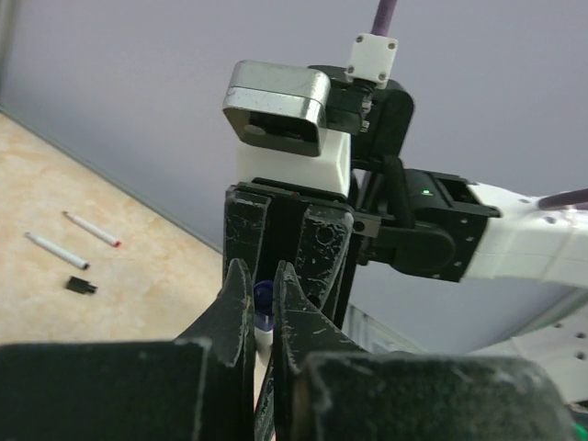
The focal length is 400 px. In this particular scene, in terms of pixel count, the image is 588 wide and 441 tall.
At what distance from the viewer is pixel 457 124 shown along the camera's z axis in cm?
58.9

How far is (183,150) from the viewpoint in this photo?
2.202ft

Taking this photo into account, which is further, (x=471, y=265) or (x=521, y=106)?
(x=521, y=106)

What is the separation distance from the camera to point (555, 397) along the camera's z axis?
0.033 metres

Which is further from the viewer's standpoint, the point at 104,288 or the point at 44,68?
the point at 44,68

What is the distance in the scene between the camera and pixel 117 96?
25.54 inches

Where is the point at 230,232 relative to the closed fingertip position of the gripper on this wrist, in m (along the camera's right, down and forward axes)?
(-0.021, -0.013, 0.042)

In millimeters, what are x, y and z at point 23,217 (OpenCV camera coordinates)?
(-349, -4, 485)

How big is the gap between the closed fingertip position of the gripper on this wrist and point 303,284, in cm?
4.2

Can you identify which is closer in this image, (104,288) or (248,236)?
(248,236)

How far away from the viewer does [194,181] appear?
0.693 metres

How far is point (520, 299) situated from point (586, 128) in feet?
0.956

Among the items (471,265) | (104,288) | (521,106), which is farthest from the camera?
(521,106)

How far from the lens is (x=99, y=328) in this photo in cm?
43.4

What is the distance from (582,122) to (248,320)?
0.639 meters

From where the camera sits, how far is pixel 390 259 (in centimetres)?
27.0

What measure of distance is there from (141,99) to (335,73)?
55.6 cm

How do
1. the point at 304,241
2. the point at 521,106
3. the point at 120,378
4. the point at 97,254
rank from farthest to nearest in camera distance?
the point at 521,106, the point at 97,254, the point at 304,241, the point at 120,378

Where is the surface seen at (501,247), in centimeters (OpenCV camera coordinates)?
(14.0, 1.8, 27.8)

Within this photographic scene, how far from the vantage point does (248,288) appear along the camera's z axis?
11.4 cm

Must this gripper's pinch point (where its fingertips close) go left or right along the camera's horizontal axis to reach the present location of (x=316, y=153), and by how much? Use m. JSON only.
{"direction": "right", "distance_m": 0.021}

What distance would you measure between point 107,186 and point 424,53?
1.695ft

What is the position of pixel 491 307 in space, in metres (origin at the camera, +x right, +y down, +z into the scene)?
(0.342, 0.151, 0.713)

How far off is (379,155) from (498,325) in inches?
23.64

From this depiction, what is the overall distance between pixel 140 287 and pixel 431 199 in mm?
393

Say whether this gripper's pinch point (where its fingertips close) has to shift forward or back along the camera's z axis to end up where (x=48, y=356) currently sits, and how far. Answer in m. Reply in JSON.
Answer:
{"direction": "back", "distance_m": 0.117}

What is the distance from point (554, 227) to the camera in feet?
0.910
